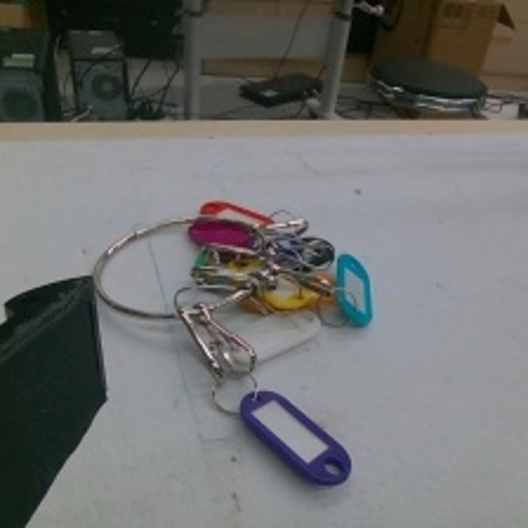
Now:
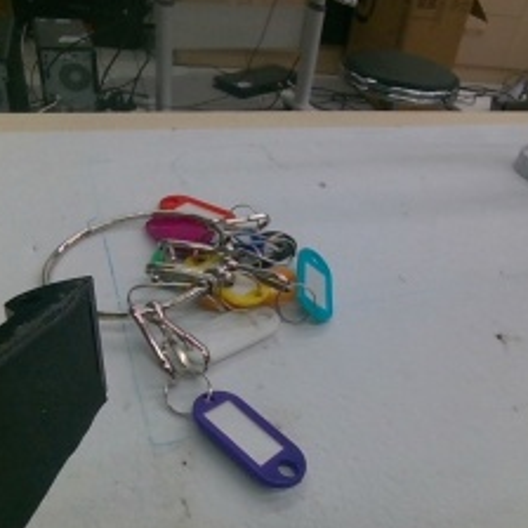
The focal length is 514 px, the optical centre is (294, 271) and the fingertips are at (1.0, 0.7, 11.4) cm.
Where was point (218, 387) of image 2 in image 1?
[264, 387]
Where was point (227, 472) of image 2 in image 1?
[275, 469]
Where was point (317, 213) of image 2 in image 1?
[353, 219]
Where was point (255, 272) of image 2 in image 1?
[298, 276]
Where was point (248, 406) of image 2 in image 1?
[293, 406]
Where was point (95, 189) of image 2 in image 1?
[138, 195]
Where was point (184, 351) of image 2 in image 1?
[229, 351]
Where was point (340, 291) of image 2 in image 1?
[379, 295]
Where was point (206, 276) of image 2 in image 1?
[249, 280]
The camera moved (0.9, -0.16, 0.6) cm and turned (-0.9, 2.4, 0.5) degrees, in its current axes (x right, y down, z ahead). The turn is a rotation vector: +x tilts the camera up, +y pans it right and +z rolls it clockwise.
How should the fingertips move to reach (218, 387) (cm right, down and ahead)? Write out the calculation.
In image 1: (264, 387)
Lens distortion: small
Corrected for the turn = (264, 387) rotated by (0.9, -2.4, -0.5) degrees = (243, 379)
Disparity in x = 243 - 218 = 25 px
Pixels from centre = 243 - 294 = -51 px
Depth = (focal length · move right - pixels from centre · move ahead) / disparity = (514 · 0.9 - (-51) · 0.6) / 25 = (462.6 - (-30.6)) / 25 = 493.2 / 25 = 19.7 cm
Right of the camera = (x - centre x) · depth / focal length = (218 - 294) · 19.7 / 514 = -2.9 cm
Down from the camera = (y - centre y) · depth / focal length = (387 - 271) · 19.7 / 514 = 4.4 cm
From the fingertips = (right, down, depth) - fingertips = (-2.9, 4.4, 19.7) - (1.0, 0.7, 11.4) = (-3.9, 3.7, 8.3) cm
Between the fingers? no
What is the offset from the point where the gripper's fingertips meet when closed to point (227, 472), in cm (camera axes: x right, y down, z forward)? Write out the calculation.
In image 1: (275, 469)
Lens distortion: small
Corrected for the turn = (275, 469) rotated by (0.9, -2.4, -0.5) degrees = (255, 460)
Disparity in x = 255 - 227 = 28 px
Pixels from centre = 255 - 294 = -39 px
Depth = (focal length · move right - pixels from centre · move ahead) / disparity = (514 · 0.9 - (-39) · 0.6) / 28 = (462.6 - (-23.4)) / 28 = 486 / 28 = 17.4 cm
Right of the camera = (x - centre x) · depth / focal length = (227 - 294) · 17.4 / 514 = -2.3 cm
Down from the camera = (y - centre y) · depth / focal length = (472 - 271) · 17.4 / 514 = 6.8 cm
From the fingertips = (right, down, depth) - fingertips = (-2.3, 6.8, 17.4) - (1.0, 0.7, 11.4) = (-3.3, 6.1, 6.0) cm
Between the fingers? no
